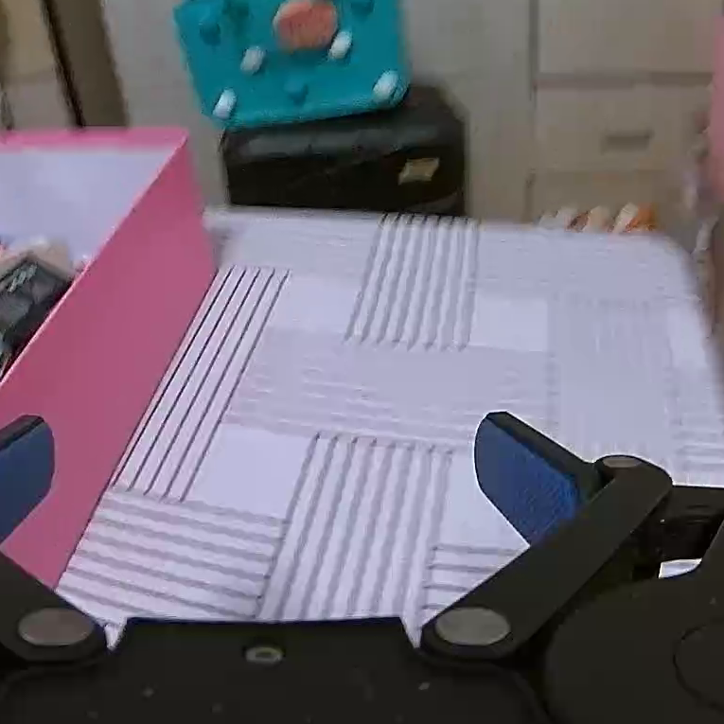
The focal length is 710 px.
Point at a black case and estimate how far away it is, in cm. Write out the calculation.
Position in the image: (399, 159)
Edges: (220, 146), (466, 151)
Span in pixels = √((466 - 220)² + (151 - 146)²) = 246 px
Physical span ≈ 35.5 cm
Depth = focal length · physical span / span in pixels = 710 · 35.5 / 246 = 102.5 cm
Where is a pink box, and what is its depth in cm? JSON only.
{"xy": [136, 253], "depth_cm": 38.2}
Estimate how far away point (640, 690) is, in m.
0.044
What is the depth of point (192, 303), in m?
0.467
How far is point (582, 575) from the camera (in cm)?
6.3
